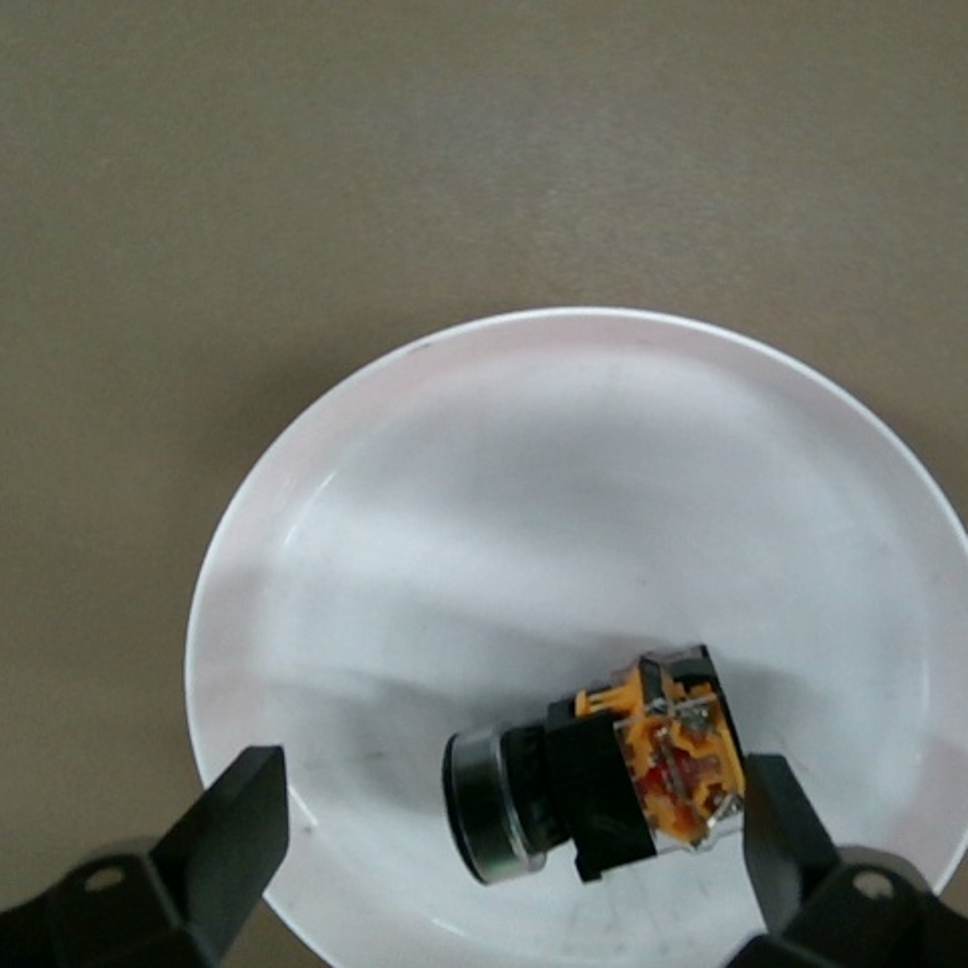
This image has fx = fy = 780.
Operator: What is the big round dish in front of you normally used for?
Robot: Serving or holding food
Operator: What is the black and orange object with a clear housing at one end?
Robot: A push-button or rotary switch
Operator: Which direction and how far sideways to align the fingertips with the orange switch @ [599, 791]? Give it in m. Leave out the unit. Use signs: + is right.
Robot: 0.016
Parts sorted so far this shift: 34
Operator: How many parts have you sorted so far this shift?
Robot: I have sorted 34 parts so far this shift.
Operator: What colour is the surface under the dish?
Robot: Brownish grey
